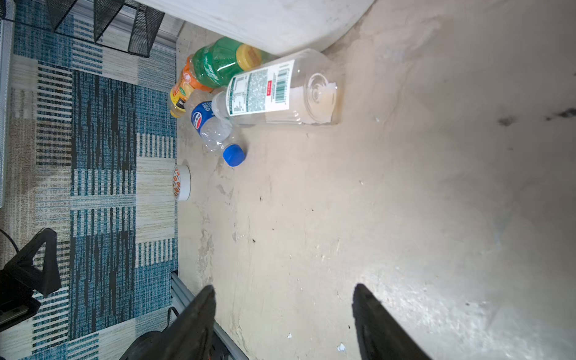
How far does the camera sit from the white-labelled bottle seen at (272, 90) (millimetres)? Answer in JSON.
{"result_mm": 184}
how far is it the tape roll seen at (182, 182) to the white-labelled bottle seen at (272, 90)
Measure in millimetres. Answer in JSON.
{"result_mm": 442}
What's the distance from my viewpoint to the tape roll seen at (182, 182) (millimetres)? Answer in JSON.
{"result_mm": 533}
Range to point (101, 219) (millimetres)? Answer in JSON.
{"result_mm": 575}
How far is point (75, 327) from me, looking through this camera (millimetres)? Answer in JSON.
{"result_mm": 540}
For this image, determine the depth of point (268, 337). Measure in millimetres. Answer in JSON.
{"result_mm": 294}
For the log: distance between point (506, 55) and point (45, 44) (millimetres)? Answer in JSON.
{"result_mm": 872}
